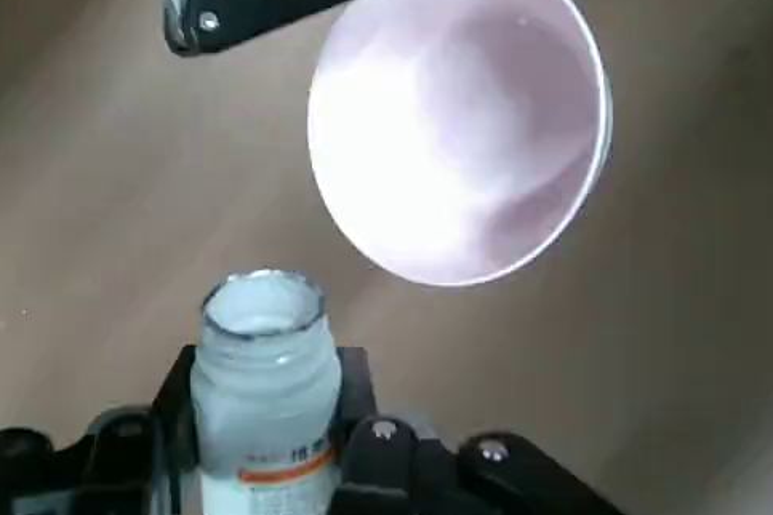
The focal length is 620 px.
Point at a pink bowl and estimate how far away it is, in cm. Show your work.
Pixel: (460, 99)
Endpoints: (314, 168), (605, 82)
Apparent span = sqrt((605 - 314)**2 + (168 - 82)**2) = 303 px
Real span ~ 11.9 cm
Distance = focal length * real span / apparent span = 620 * 11.9 / 303 = 24.3 cm
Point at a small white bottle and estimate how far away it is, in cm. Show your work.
Pixel: (268, 368)
Endpoints: (196, 411), (333, 411)
Apparent span = 333 - 196 = 137 px
Real span ~ 2.8 cm
Distance = focal length * real span / apparent span = 620 * 2.8 / 137 = 12.7 cm
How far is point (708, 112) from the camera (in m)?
0.405
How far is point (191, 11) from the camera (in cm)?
18.0
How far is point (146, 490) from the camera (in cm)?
9.0
